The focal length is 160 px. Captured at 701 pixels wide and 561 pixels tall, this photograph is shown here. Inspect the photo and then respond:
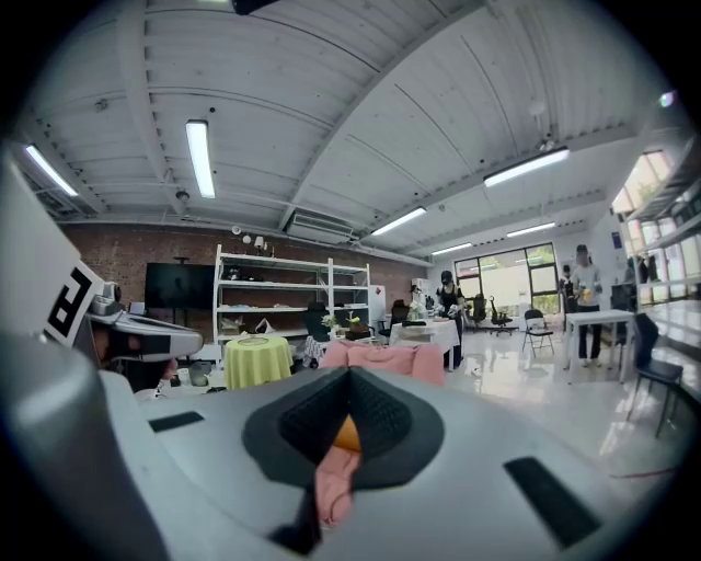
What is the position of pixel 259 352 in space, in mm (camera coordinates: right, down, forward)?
(-777, 569, 1196)

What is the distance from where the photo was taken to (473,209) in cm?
279.6

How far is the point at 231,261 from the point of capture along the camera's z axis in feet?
7.802

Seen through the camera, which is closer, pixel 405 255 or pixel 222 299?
pixel 222 299

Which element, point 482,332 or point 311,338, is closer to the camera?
point 311,338

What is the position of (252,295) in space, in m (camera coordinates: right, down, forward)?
(-1.860, 0.223, 2.765)

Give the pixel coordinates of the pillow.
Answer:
(346, 435)

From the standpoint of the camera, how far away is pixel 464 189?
1.989 meters

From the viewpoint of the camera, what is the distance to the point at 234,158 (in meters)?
1.485

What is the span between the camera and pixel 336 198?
8.692ft

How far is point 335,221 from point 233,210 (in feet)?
6.440

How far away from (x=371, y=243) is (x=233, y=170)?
12.237ft

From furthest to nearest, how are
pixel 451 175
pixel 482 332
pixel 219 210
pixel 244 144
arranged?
pixel 482 332
pixel 219 210
pixel 451 175
pixel 244 144

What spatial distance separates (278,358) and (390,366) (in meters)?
1.041

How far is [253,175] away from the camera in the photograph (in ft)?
6.079

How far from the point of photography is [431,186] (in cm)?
227.7

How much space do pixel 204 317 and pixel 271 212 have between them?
2249 millimetres

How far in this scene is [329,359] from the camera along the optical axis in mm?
855
